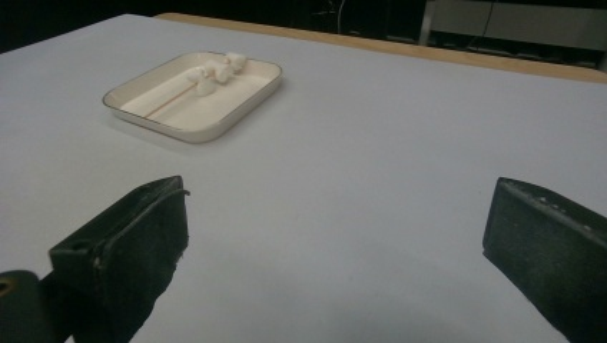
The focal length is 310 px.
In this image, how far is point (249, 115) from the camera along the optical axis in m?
0.314

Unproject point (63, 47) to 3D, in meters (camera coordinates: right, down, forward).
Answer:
(-0.384, -0.199, 0.496)

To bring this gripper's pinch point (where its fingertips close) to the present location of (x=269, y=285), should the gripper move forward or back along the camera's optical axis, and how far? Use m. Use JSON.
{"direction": "forward", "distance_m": 0.064}

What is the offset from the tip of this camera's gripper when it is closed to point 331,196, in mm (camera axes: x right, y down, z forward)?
(12, 12, 113)

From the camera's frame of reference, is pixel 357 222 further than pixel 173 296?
Yes

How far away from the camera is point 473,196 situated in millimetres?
218

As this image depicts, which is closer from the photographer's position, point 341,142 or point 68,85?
point 341,142

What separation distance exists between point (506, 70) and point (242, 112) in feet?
1.089

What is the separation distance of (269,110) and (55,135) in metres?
0.213

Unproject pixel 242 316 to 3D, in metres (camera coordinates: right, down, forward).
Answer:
(-0.032, 0.077, 0.164)

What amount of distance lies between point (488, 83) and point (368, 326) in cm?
30.5

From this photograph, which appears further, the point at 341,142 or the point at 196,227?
the point at 341,142

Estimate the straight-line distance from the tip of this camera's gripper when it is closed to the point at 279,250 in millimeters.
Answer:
94

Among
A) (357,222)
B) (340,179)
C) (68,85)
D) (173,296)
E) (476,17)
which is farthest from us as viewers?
(476,17)

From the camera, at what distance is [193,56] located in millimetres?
399

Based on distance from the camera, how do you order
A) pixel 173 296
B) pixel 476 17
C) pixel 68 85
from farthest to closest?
pixel 476 17
pixel 68 85
pixel 173 296

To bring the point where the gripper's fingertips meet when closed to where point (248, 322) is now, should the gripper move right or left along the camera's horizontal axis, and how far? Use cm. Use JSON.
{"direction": "left", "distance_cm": 3.7}

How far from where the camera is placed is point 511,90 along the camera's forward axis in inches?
12.74

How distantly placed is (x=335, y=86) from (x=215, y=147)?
0.155 meters

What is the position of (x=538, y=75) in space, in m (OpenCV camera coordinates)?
(0.288, -0.118, 0.377)

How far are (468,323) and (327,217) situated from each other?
0.098 metres

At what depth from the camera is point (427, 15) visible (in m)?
1.537

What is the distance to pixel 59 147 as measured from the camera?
287 millimetres

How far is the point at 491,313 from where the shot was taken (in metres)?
0.158

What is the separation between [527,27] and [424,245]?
166.0cm

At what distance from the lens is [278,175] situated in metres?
0.245

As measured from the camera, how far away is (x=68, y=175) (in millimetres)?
258
